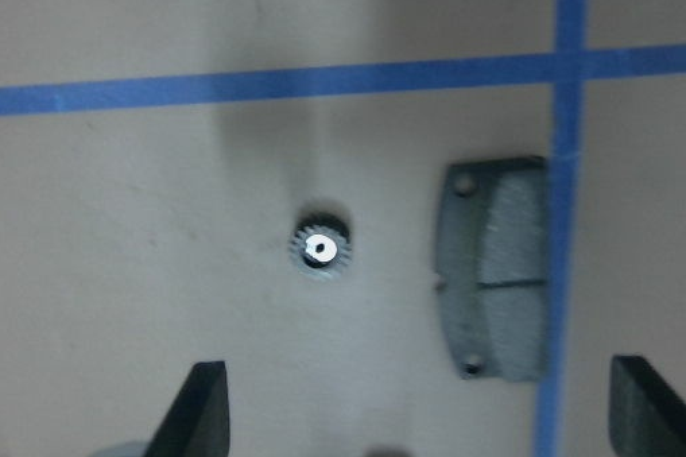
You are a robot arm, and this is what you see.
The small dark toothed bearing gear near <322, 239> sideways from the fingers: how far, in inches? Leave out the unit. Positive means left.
+1.1
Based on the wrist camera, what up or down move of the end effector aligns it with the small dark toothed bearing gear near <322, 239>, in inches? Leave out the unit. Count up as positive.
+0.6
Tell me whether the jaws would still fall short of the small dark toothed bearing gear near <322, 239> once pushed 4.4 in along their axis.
no
